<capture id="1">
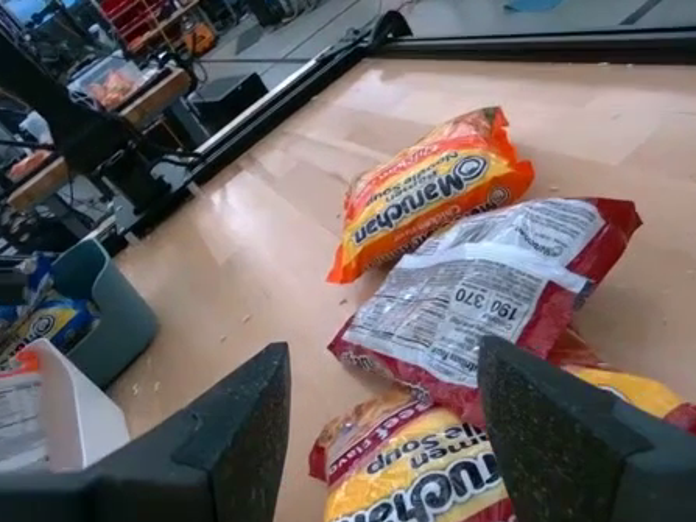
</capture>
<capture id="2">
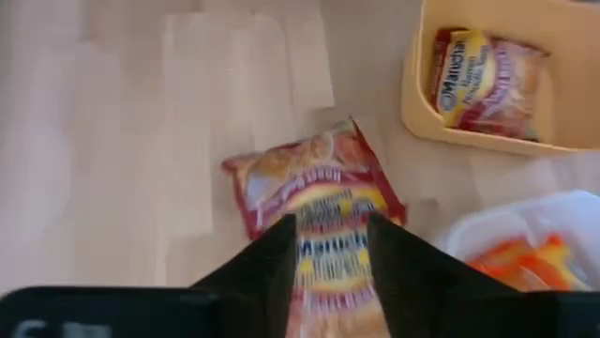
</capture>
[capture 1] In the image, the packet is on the right.
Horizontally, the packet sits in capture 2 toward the right.
